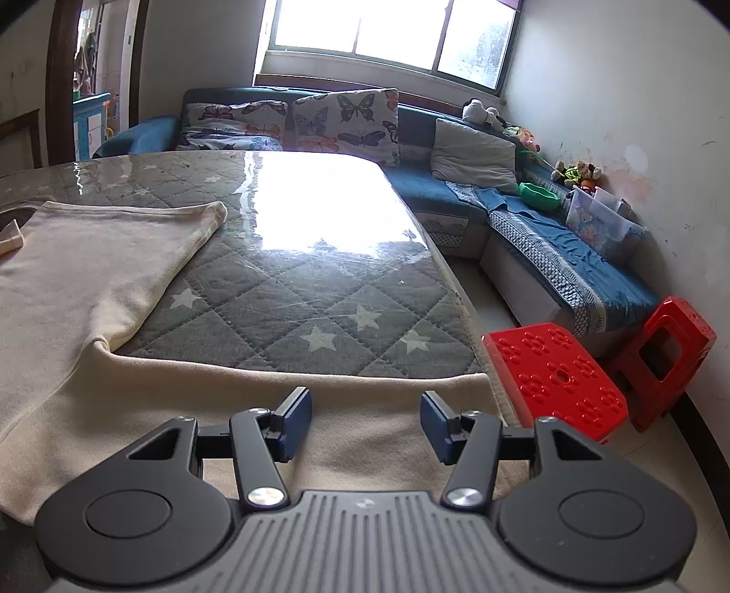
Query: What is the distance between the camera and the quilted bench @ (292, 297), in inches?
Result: approx. 9.2 in
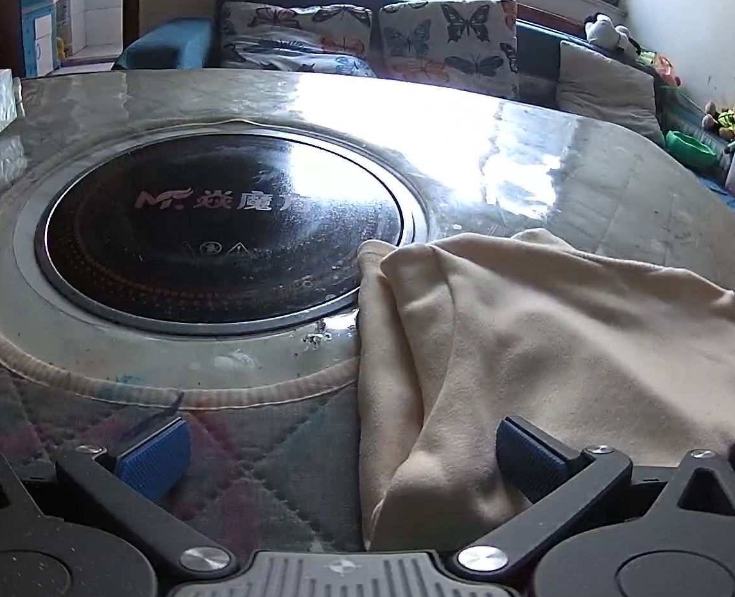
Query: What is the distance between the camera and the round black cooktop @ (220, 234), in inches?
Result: approx. 10.1 in
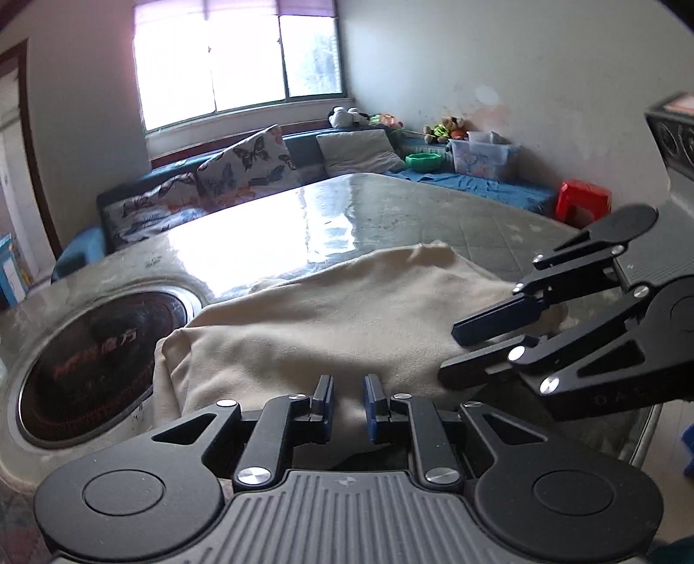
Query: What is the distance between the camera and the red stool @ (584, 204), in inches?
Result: approx. 48.9 in
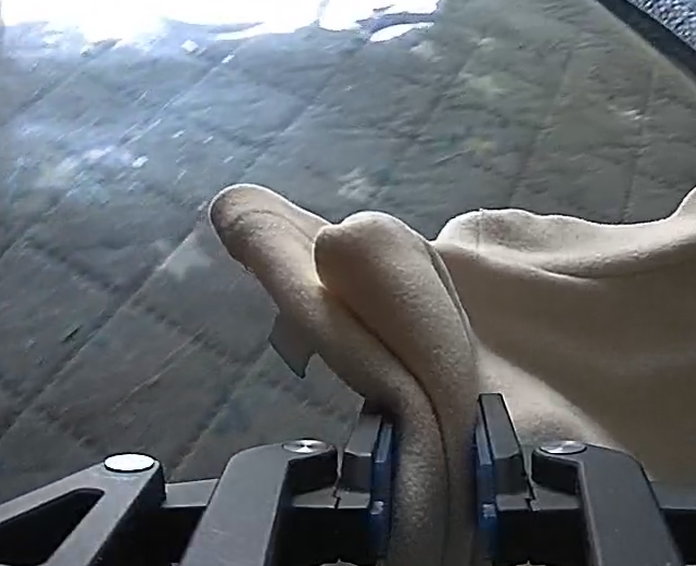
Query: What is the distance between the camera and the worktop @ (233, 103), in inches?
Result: approx. 14.7 in
